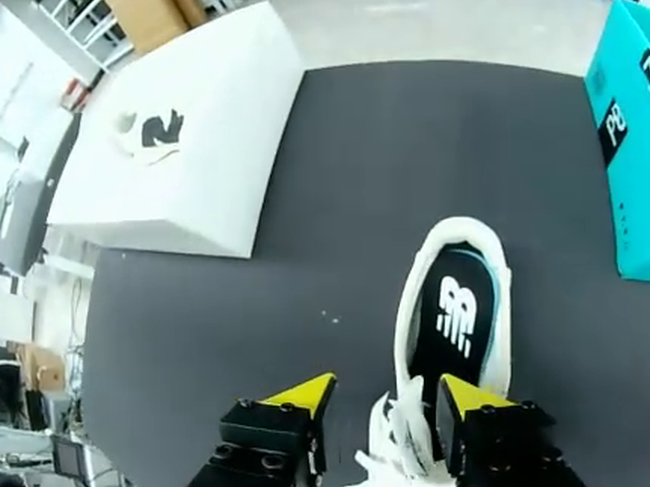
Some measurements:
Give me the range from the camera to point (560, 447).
~191 mm
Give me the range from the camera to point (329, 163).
~373 mm
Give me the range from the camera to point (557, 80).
~303 mm
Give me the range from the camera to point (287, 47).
~387 mm
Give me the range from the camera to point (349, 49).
~1594 mm
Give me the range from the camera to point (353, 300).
~311 mm
